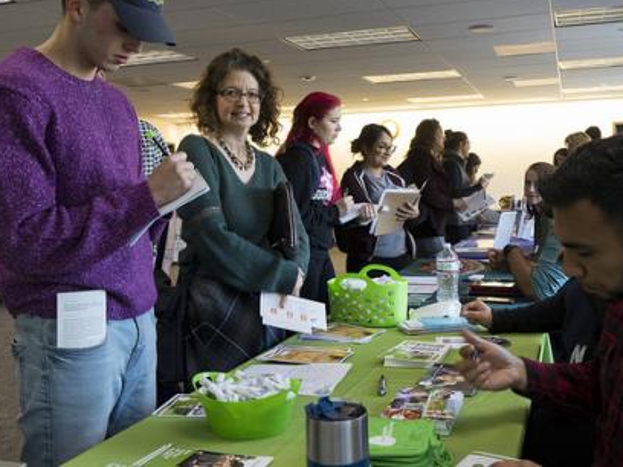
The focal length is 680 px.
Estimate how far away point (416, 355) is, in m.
1.714
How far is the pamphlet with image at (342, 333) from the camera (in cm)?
196.2
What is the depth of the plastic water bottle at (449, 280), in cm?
259.1
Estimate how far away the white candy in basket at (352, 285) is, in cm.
211.5
